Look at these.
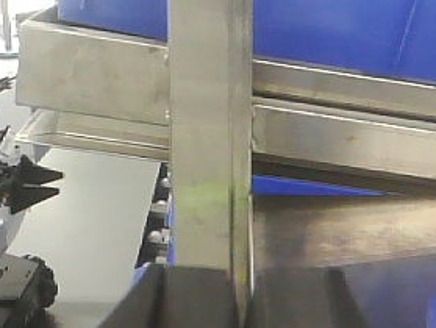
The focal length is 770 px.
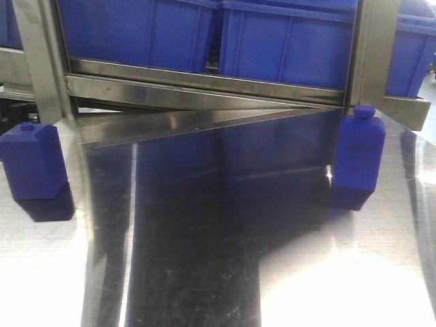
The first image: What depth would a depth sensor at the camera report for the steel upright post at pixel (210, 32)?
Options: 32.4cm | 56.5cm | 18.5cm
56.5cm
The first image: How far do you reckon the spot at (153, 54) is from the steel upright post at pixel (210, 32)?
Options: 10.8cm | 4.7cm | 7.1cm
7.1cm
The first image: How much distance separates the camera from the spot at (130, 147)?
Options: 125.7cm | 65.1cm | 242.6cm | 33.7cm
65.1cm
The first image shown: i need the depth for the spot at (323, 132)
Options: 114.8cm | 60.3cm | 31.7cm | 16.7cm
60.3cm
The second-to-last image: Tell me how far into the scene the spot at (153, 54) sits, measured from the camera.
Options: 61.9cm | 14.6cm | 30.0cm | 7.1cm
61.9cm
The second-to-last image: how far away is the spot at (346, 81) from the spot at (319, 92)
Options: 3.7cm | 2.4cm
2.4cm
